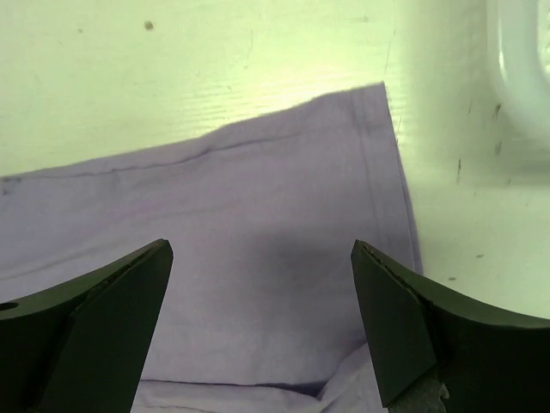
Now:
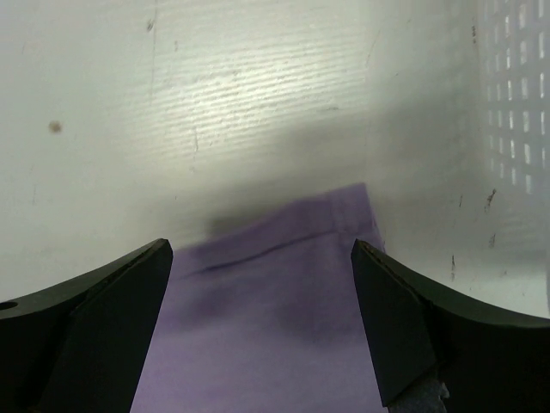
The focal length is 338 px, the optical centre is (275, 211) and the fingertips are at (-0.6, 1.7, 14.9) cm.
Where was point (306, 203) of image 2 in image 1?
[331, 99]
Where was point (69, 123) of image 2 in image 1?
[158, 23]
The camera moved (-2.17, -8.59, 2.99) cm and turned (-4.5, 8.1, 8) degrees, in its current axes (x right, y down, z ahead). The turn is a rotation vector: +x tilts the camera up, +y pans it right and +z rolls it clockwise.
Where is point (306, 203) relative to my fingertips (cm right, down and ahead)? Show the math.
Same point in image 1: (331, 99)
Lens distortion: small
Without the rotation = (331, 99) rotated by (4.5, -8.1, -8) degrees = (266, 66)
Parallax in y = 66 − 203 = -137 px
Pixels from centre = 66 − 211 = -145 px
Depth = (focal length × move down − pixels from centre × move ahead) ÷ parallax = (338 × (-8.59) − (-145) × 2.99) ÷ (-137) = (-2903.42 − (-433.55)) ÷ (-137) = -2469.87 ÷ (-137) = 18.0 cm
Right of the camera = (x − centre x) × depth ÷ focal length = (306 − 275) × 18.0 ÷ 338 = 1.7 cm
Down from the camera = (y − centre y) × depth ÷ focal length = (203 − 211) × 18.0 ÷ 338 = -0.4 cm
From the fingertips = (right, down, depth) − fingertips = (1.7, -0.4, 18.0) − (-0.6, 1.7, 14.9) = (2.3, -2.1, 3.1) cm
Between the fingers? no
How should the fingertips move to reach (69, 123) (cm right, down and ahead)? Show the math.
Same point in image 1: (158, 23)
Lens distortion: small
Without the rotation = (158, 23) rotated by (4.5, -8.1, -8) degrees = (63, -4)
Parallax in y = -4 − 123 = -127 px
Pixels from centre = -4 − 211 = -215 px
Depth = (focal length × move down − pixels from centre × move ahead) ÷ parallax = (338 × (-8.59) − (-215) × 2.99) ÷ (-127) = (-2903.42 − (-642.85)) ÷ (-127) = -2260.57 ÷ (-127) = 17.8 cm
Right of the camera ≈ -11.0 cm
Down from the camera ≈ -4.7 cm
From the fingertips = (right, down, depth) − fingertips = (-11.0, -4.7, 17.8) − (-0.6, 1.7, 14.9) = (-10.4, -6.4, 2.9) cm
Between the fingers? no
